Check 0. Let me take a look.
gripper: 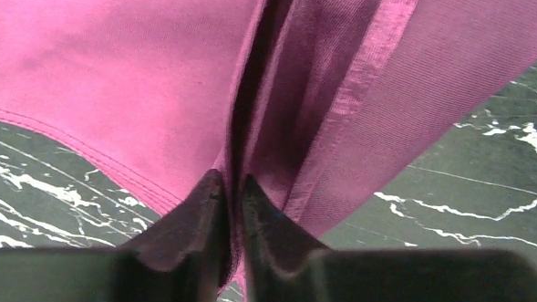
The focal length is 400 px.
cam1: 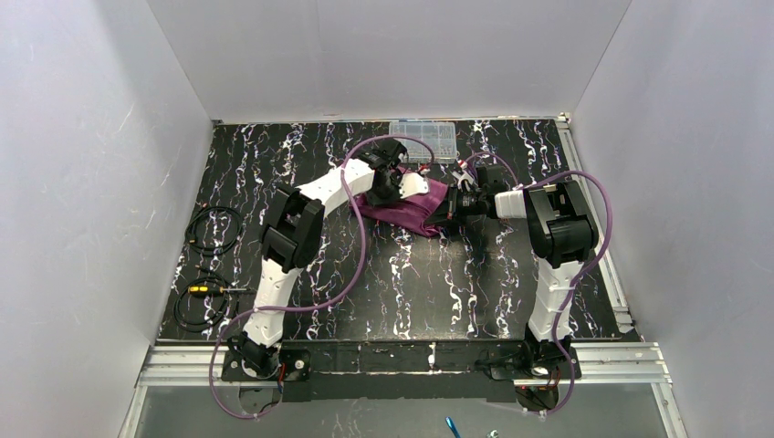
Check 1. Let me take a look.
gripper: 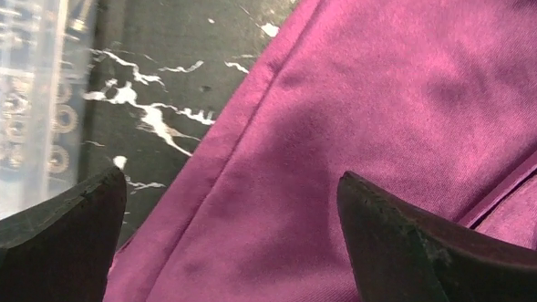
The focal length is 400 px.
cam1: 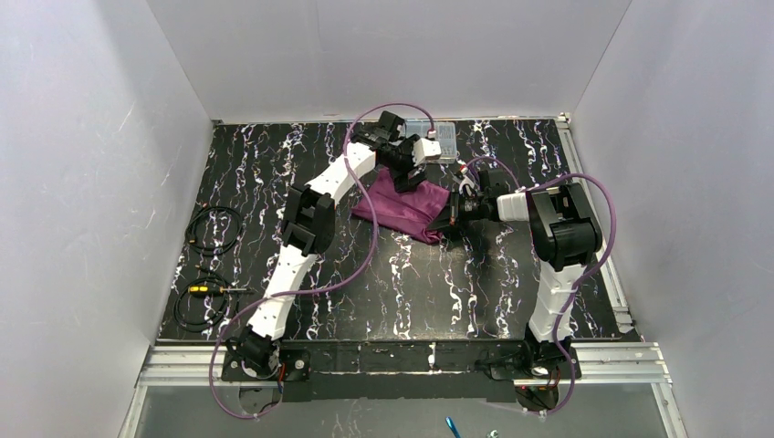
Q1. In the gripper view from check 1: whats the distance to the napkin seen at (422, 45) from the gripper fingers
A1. approximately 93 mm

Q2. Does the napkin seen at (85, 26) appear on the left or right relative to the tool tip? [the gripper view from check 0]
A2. left

